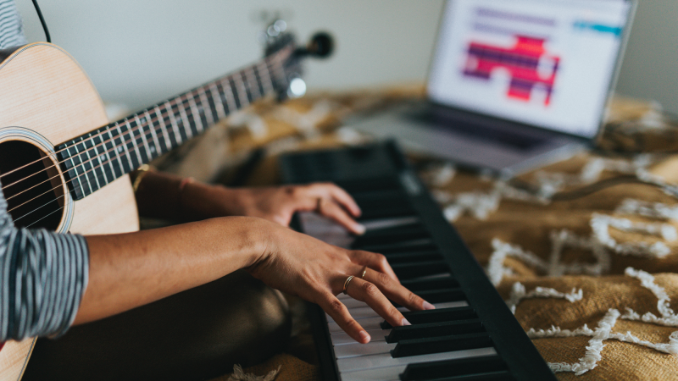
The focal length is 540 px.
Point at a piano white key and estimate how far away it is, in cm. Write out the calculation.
Position in the image: (408, 360)
Opposite edges: (336, 365), (496, 351)
Size in pixels = √((496 − 336)² + (365 − 351)²) = 161 px
Real size ≈ 13.1 cm
Distance = focal length × real size ÷ size in pixels = 540 × 13.1 ÷ 161 = 43.9 cm
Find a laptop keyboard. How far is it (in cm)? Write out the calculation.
Position in the image: (479, 130)
Opposite edges: (409, 113), (543, 142)
Size in pixels = √((543 − 409)² + (142 − 113)²) = 137 px
Real size ≈ 24.8 cm
Distance = focal length × real size ÷ size in pixels = 540 × 24.8 ÷ 137 = 97.8 cm
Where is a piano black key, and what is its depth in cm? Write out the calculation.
Position in the image: (441, 345)
Opposite edges: (391, 351), (491, 339)
Size in pixels = √((491 − 391)² + (351 − 339)²) = 101 px
Real size ≈ 8.3 cm
Distance = focal length × real size ÷ size in pixels = 540 × 8.3 ÷ 101 = 44.4 cm
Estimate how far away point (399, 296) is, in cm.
48.6
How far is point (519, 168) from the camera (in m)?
0.841
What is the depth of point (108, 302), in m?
0.404
